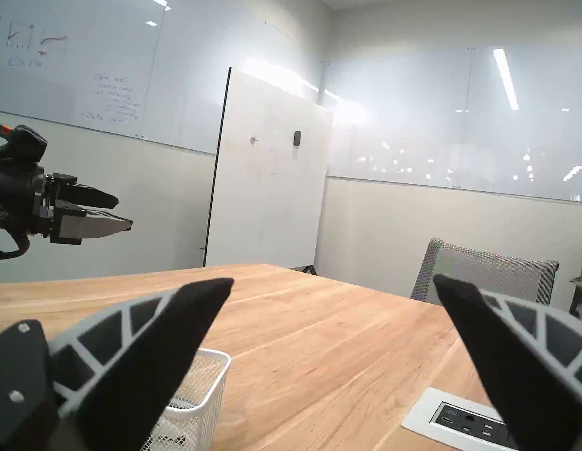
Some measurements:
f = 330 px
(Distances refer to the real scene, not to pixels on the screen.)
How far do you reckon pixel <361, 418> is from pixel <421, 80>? Roughly 9.4 feet.
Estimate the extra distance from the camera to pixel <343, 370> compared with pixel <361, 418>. By about 0.4 feet.
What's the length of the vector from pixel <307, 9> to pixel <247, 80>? Around 4.4 feet, point to point.
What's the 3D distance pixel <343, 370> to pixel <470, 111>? About 8.4 feet.
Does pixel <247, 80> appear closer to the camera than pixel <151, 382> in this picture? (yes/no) No
